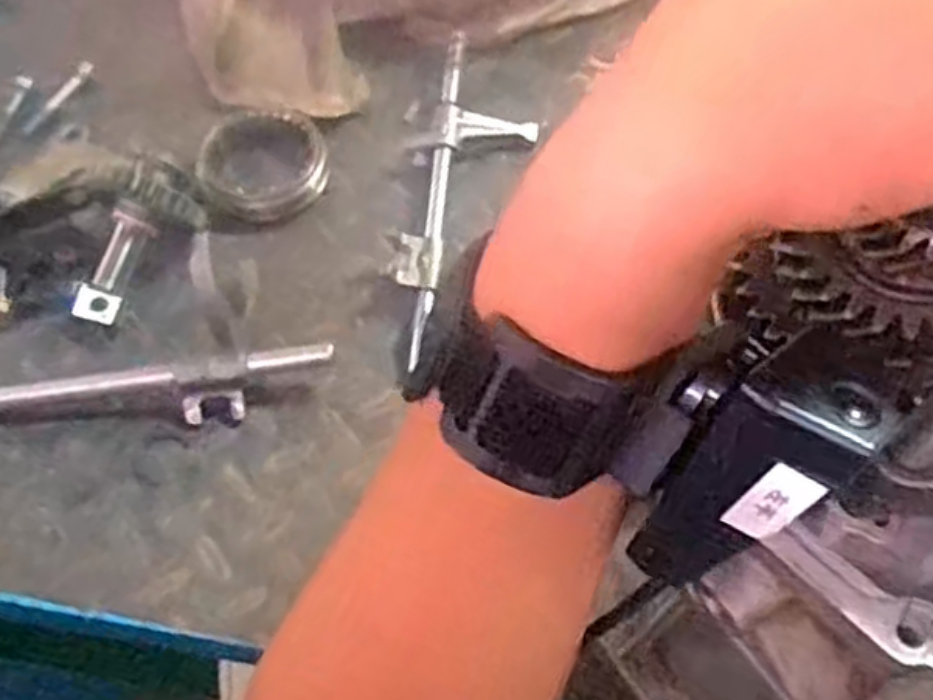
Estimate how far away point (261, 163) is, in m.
0.55
